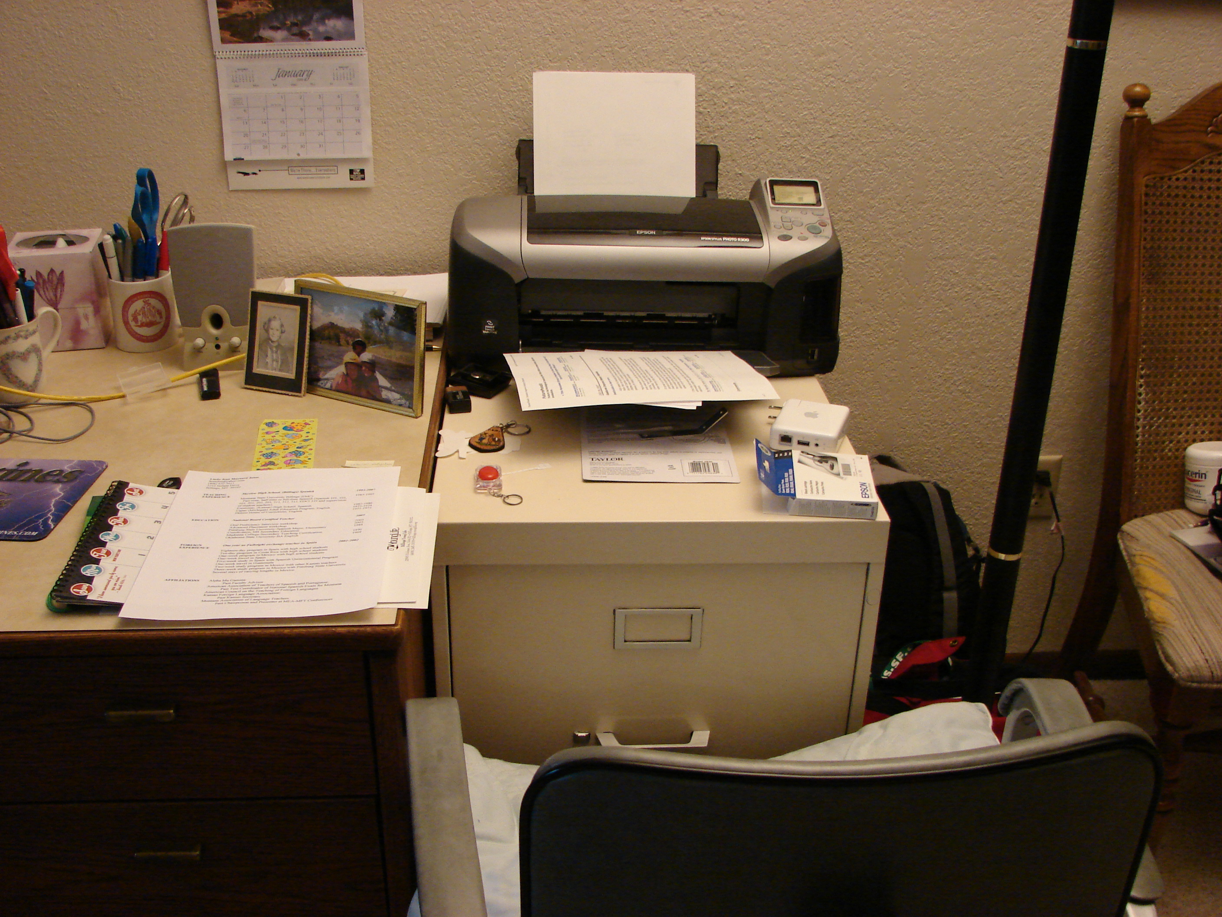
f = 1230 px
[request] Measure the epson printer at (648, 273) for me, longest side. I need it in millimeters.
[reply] approximately 485 mm
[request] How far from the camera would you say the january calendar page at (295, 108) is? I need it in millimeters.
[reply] approximately 1725 mm
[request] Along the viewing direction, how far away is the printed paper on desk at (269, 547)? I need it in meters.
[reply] approximately 1.216 m
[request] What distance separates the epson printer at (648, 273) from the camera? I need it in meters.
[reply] approximately 1.511 m
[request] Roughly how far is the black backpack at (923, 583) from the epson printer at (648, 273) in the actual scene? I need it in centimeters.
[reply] approximately 63.9 cm
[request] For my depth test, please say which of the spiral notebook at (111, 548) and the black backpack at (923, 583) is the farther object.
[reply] the black backpack
